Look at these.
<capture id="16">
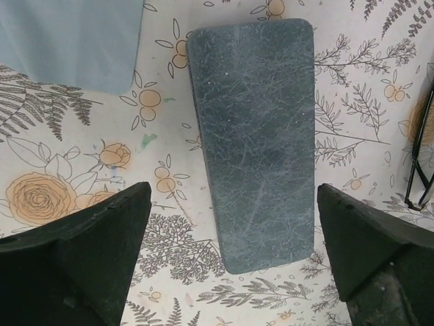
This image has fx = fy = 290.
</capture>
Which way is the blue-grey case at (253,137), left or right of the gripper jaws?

I'm going with right.

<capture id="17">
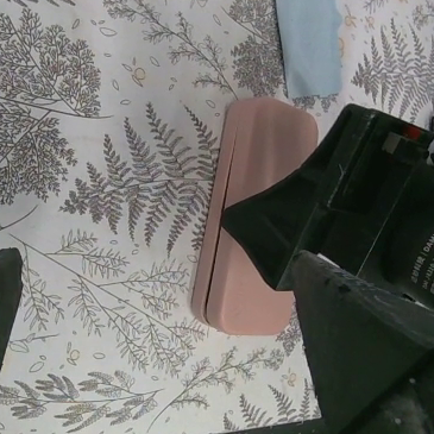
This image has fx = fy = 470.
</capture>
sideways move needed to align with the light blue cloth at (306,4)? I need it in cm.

Just about 12 cm to the right.

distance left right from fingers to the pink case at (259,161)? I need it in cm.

7 cm to the right, more or less.

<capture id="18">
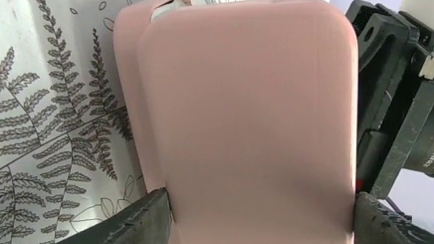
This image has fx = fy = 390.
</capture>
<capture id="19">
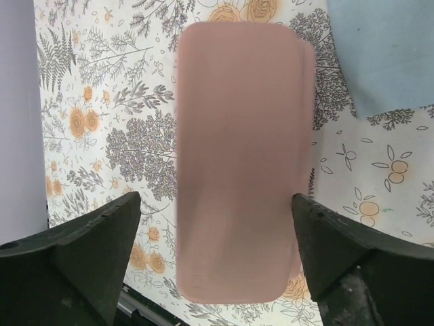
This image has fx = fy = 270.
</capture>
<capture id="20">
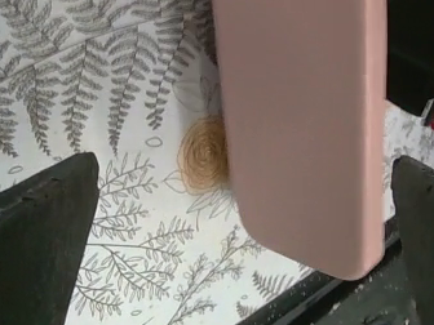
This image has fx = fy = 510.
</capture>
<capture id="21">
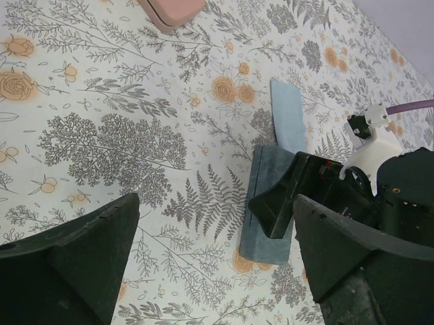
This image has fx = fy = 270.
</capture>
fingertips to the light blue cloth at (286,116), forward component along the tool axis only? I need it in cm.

26 cm or so.

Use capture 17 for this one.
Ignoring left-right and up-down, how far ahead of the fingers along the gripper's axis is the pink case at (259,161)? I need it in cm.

The pink case at (259,161) is 14 cm ahead.

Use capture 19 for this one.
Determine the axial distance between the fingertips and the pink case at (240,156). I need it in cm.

About 2 cm.

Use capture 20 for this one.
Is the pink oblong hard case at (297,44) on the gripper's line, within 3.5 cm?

Yes.

